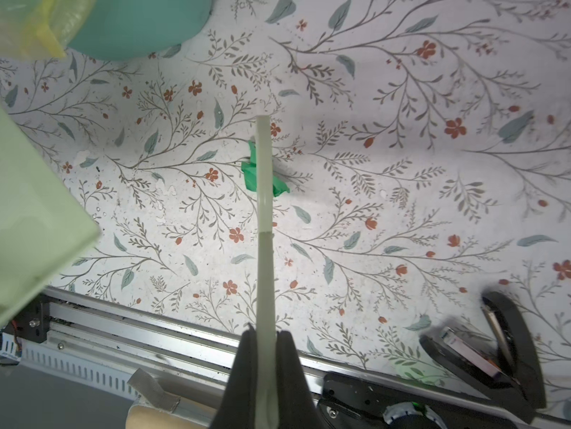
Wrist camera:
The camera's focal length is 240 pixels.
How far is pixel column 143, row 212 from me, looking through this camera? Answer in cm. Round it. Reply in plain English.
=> The depth of pixel column 143, row 212 is 30 centimetres.
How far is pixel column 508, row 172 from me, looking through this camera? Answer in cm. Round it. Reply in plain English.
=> The depth of pixel column 508, row 172 is 24 centimetres.
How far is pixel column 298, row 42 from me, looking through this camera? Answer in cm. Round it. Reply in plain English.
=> The depth of pixel column 298, row 42 is 25 centimetres.
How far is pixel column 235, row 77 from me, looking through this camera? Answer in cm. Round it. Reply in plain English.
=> The depth of pixel column 235, row 77 is 26 centimetres.
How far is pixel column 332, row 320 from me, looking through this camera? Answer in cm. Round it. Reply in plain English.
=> The depth of pixel column 332, row 320 is 29 centimetres.
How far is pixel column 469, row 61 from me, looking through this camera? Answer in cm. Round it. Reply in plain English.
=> The depth of pixel column 469, row 61 is 24 centimetres.
